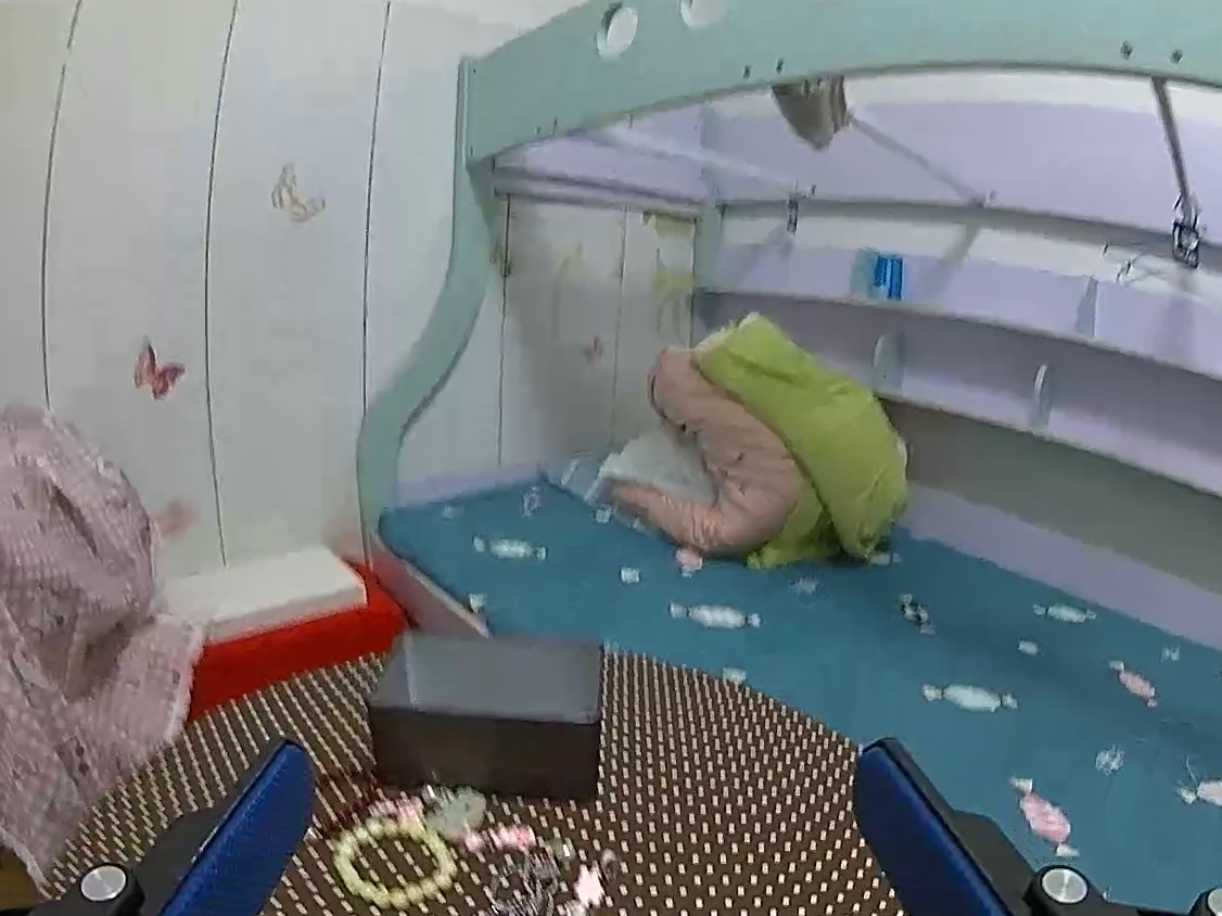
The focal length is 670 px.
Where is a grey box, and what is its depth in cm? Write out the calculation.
Location: (487, 713)
Endpoints: (368, 709), (601, 721)
Span in pixels = √((601 - 368)² + (721 - 709)²) = 233 px
Physical span ≈ 13.9 cm
Distance from the camera = focal length × physical span / span in pixels = 670 × 13.9 / 233 = 40.0 cm
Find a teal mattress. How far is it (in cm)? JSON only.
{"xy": [1097, 733], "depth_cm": 83.7}
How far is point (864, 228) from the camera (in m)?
1.62
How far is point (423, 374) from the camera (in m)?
1.65
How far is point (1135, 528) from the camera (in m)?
1.19
